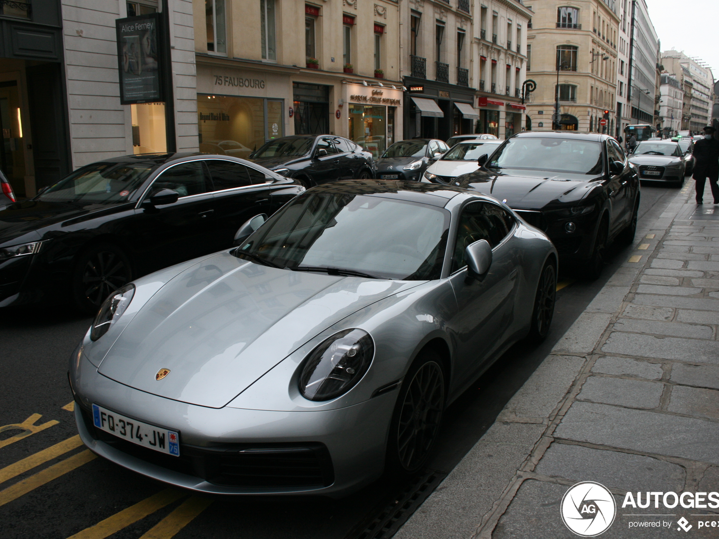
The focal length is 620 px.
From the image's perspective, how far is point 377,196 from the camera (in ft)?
13.4

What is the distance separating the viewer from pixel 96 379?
2.79 metres

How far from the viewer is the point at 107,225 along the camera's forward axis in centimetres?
576

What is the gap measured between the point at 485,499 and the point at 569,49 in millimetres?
68329

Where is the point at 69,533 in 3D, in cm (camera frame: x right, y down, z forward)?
(-118, 107, 253)

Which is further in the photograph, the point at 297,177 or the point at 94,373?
the point at 297,177

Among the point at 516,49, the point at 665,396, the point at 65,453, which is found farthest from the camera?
the point at 516,49

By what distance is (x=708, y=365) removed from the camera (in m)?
4.38

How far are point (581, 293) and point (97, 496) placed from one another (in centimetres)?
528

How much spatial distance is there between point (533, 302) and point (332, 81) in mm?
21192

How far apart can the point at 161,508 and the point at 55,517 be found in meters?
0.43

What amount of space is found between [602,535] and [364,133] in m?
25.5

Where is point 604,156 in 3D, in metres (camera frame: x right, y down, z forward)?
(3.18, -1.47, 8.11)

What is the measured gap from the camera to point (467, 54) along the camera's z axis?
120 feet

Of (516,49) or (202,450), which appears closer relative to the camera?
(202,450)

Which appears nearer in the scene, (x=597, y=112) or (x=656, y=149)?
(x=656, y=149)

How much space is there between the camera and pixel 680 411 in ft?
12.0

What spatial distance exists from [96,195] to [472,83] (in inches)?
1343

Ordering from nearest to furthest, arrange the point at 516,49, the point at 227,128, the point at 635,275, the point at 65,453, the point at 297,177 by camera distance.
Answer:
the point at 65,453 < the point at 635,275 < the point at 297,177 < the point at 227,128 < the point at 516,49

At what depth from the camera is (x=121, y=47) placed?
13770 millimetres

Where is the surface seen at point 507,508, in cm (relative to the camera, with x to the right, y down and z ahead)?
(63, 103, 267)

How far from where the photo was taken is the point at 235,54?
19409 mm

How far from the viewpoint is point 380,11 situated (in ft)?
89.8
